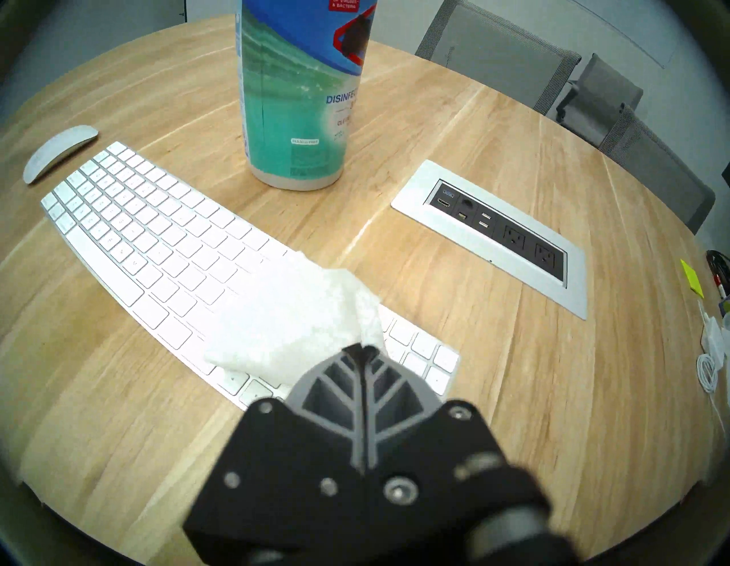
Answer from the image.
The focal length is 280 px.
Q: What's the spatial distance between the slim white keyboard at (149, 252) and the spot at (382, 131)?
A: Around 32.7 cm.
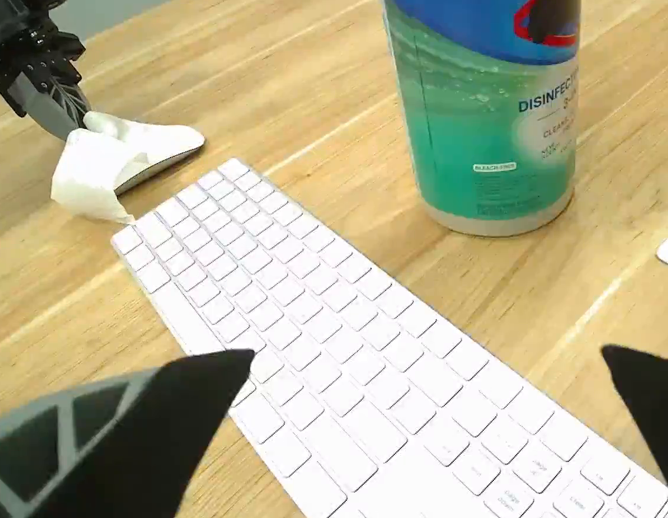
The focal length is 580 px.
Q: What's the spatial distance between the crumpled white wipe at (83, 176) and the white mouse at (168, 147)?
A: Around 7.3 cm.
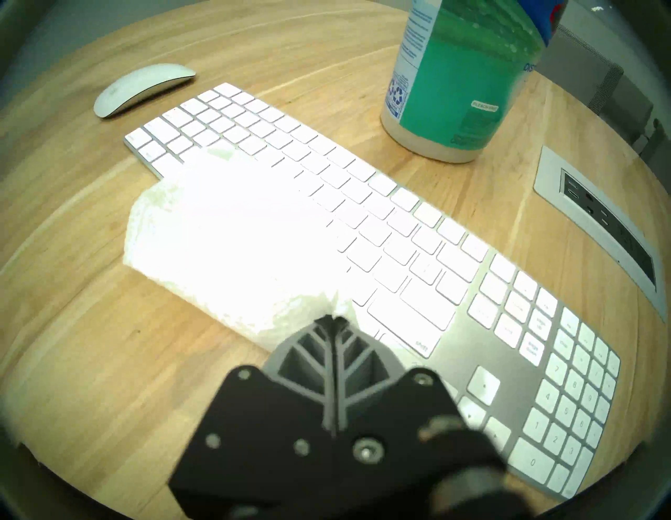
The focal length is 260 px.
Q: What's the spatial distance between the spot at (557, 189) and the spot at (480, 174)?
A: Around 10.3 cm.
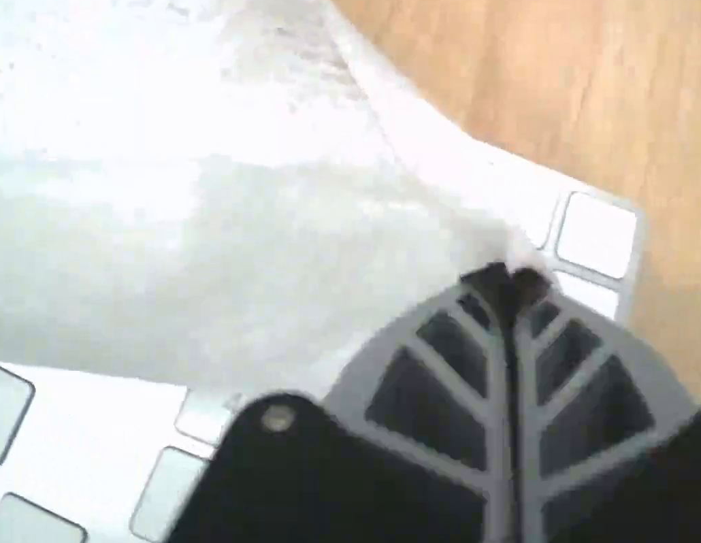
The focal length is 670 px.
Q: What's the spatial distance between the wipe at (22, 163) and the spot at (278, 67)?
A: Around 5.5 cm.
